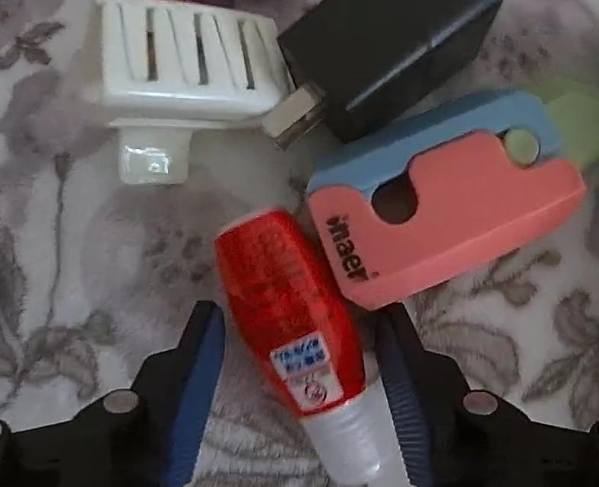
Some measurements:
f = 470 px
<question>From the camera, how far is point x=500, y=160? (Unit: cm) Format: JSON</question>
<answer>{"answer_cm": 11.0}</answer>
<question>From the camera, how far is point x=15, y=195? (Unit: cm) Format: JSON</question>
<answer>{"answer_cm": 15.0}</answer>
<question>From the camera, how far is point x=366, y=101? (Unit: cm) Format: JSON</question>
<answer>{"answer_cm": 10.0}</answer>
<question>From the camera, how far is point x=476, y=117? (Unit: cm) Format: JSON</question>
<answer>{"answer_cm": 11.2}</answer>
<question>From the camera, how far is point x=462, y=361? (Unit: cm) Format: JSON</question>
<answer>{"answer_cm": 12.4}</answer>
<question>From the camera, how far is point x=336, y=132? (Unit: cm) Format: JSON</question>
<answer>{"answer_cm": 12.6}</answer>
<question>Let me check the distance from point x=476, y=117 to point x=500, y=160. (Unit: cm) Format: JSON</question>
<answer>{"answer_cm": 1.3}</answer>
